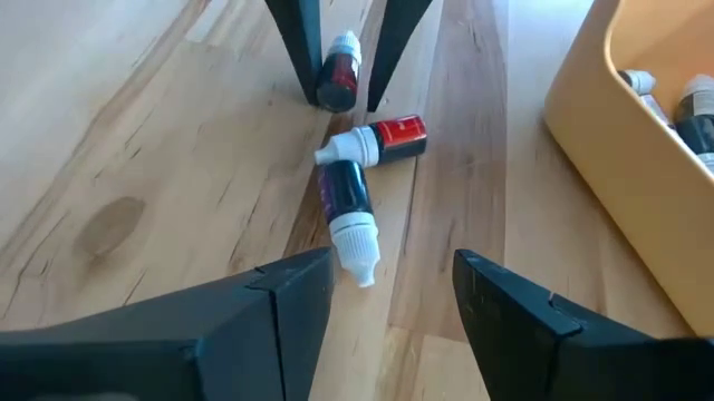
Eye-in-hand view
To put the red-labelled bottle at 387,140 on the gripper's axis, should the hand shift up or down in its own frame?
up
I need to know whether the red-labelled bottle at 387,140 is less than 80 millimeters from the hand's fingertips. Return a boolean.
true
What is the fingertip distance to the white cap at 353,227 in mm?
28
